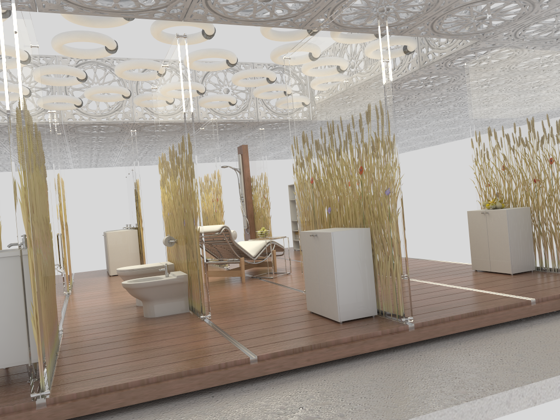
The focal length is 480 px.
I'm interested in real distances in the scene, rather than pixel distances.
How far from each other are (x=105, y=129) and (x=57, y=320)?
639 cm

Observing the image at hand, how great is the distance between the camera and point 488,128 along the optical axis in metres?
5.94

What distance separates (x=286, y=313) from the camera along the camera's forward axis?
14.4 ft

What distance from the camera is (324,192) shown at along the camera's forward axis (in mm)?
4661

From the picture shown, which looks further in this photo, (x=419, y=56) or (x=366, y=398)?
(x=419, y=56)

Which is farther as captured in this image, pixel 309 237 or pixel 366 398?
pixel 309 237

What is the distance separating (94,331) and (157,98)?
2735 millimetres

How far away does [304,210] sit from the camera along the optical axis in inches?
201

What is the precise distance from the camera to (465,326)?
148 inches

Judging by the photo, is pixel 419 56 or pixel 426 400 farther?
pixel 419 56

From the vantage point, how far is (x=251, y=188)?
10.5 meters

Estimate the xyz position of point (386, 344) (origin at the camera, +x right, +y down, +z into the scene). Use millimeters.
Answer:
(768, 968, 3482)

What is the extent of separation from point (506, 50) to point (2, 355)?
573cm

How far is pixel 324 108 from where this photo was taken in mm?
4532

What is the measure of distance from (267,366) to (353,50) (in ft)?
8.41

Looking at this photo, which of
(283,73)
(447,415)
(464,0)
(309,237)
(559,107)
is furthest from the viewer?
(283,73)

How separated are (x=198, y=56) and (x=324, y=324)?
160 inches

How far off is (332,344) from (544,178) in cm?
339

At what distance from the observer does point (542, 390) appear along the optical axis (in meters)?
2.78

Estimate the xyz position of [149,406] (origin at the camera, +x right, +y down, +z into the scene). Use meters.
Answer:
(-0.78, 1.17, 2.90)

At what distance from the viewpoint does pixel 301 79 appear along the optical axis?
16.2ft

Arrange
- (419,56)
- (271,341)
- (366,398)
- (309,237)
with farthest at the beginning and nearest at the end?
(419,56)
(309,237)
(271,341)
(366,398)

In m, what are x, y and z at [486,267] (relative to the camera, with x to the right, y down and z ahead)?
(2.41, 0.67, 5.64)
